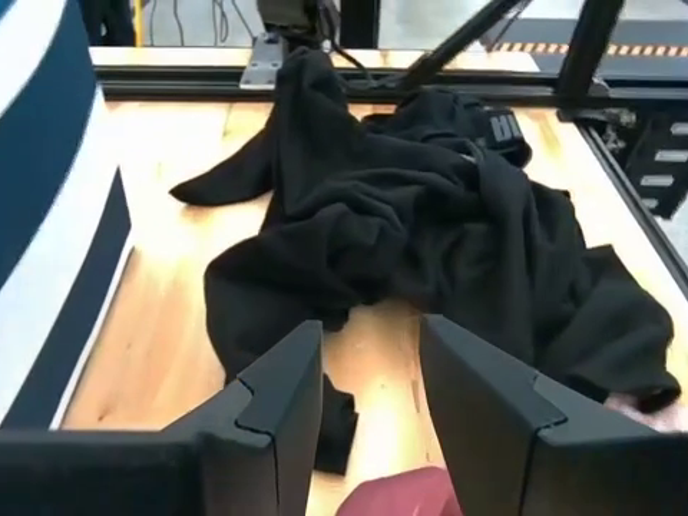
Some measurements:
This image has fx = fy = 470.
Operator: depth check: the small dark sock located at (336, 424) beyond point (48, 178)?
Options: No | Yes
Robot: Yes
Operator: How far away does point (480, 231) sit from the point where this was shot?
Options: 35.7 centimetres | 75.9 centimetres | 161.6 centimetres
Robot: 35.7 centimetres
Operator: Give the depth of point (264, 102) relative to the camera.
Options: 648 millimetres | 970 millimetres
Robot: 648 millimetres
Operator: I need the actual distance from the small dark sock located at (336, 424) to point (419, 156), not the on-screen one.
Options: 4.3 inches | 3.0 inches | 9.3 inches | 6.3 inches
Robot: 9.3 inches
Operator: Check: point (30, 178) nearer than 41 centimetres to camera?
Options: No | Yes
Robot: Yes
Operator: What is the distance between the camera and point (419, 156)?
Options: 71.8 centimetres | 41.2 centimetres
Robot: 41.2 centimetres
